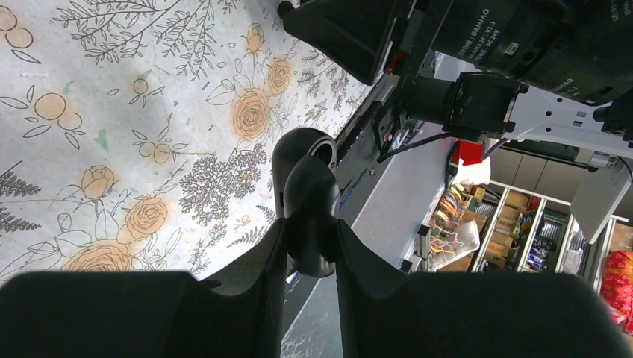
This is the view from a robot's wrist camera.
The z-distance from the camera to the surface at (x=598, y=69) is 15.9 cm.
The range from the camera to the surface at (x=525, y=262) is 347.0 cm.
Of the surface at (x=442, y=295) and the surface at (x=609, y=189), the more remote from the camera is the surface at (x=609, y=189).
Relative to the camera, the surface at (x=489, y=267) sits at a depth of 357.0 cm.
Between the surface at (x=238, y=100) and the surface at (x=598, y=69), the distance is 21.4 cm.
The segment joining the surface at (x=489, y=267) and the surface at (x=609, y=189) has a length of 310.6 cm.
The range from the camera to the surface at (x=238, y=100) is 23.7 cm.
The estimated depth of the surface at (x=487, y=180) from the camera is 334.9 cm.
